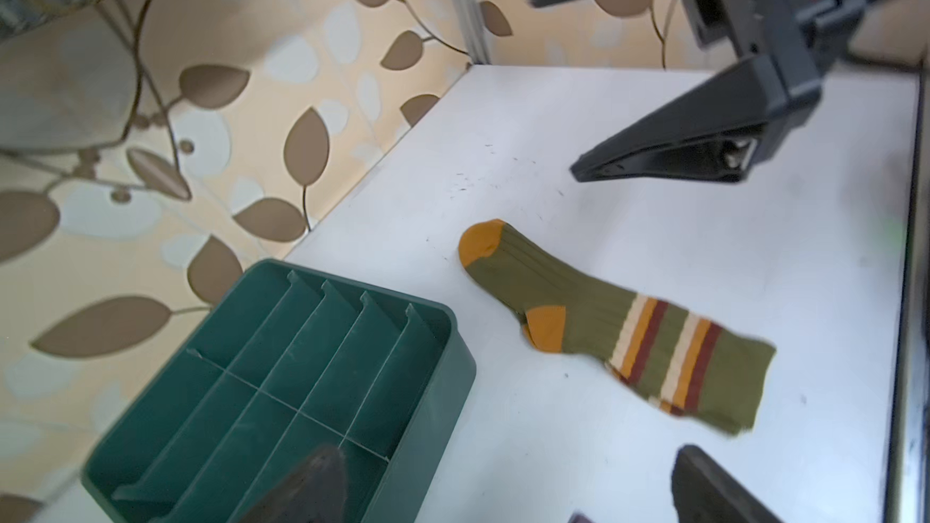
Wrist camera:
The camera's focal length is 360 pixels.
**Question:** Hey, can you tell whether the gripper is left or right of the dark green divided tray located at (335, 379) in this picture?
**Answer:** right

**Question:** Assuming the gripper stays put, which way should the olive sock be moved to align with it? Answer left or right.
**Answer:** left

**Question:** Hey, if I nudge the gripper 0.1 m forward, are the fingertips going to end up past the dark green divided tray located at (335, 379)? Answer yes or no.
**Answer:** no

